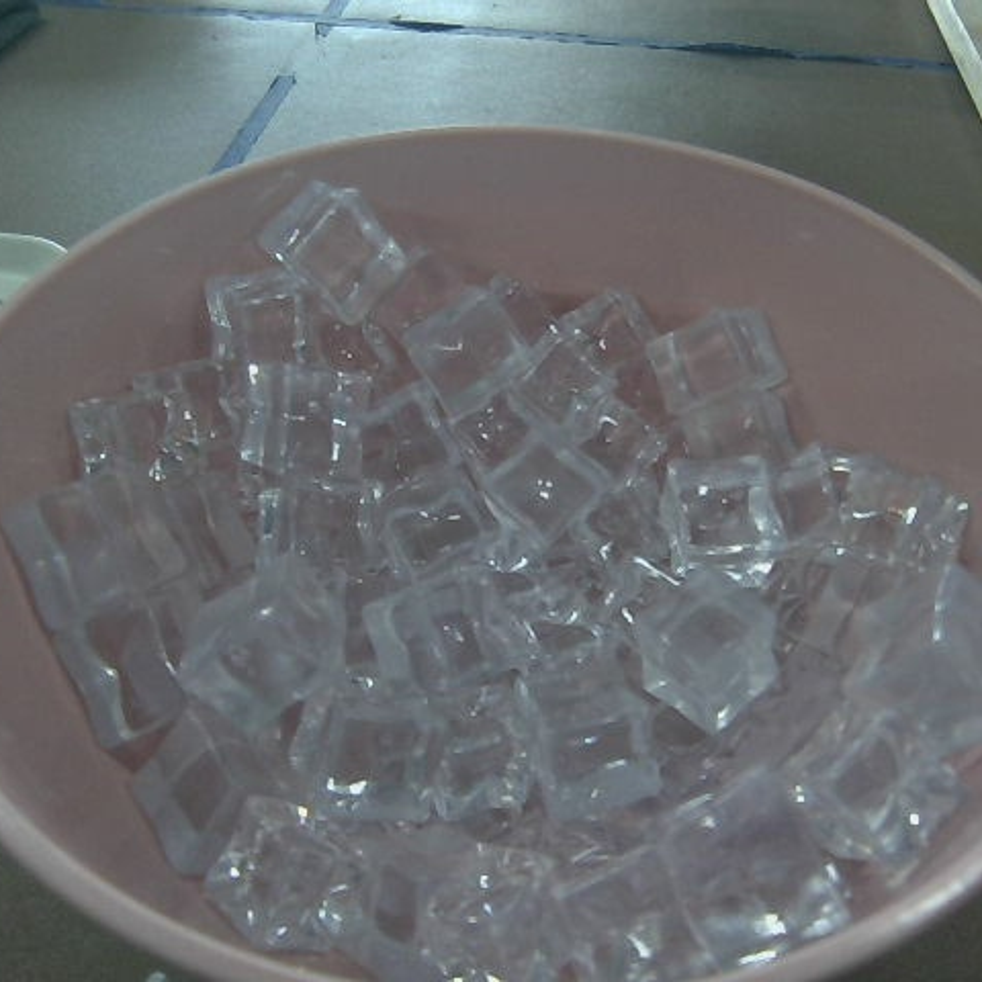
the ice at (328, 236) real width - 3.0 centimetres
